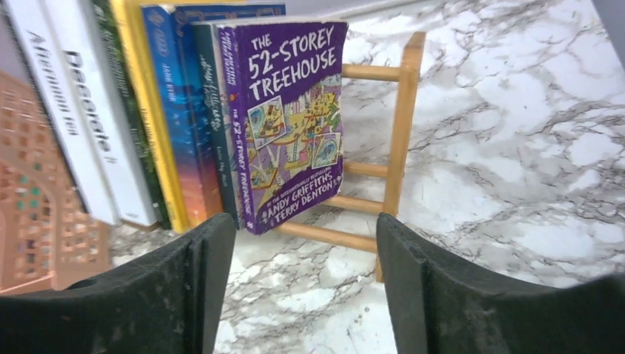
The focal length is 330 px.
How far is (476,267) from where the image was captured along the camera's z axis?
86 mm

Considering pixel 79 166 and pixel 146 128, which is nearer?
pixel 146 128

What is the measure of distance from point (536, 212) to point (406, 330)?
37.8cm

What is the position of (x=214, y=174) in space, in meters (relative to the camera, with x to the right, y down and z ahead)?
(-0.094, -0.002, 0.317)

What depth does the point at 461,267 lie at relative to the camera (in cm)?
8.3

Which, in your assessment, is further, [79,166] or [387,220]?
[79,166]

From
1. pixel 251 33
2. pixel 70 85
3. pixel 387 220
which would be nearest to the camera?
pixel 387 220

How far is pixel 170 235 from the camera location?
48.5 cm

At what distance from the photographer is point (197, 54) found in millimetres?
265

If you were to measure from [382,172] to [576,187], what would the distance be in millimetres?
234

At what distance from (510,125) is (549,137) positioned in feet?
0.155

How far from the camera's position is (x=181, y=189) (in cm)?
31.7

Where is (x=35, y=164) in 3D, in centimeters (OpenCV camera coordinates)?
(-35.8, -1.6, 42.4)

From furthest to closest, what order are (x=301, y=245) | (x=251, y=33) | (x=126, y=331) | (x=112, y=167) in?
(x=301, y=245), (x=112, y=167), (x=251, y=33), (x=126, y=331)

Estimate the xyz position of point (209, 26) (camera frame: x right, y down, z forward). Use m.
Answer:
(-0.079, -0.115, 0.251)

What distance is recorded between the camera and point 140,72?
26.1 centimetres

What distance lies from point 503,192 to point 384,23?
0.311 meters

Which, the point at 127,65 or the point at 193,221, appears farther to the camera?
the point at 193,221

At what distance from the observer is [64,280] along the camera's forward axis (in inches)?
16.21

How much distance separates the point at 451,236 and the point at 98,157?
1.304 feet

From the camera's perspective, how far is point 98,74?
0.858 ft

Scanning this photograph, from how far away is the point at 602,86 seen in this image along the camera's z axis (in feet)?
1.373

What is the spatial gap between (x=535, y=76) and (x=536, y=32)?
74 millimetres
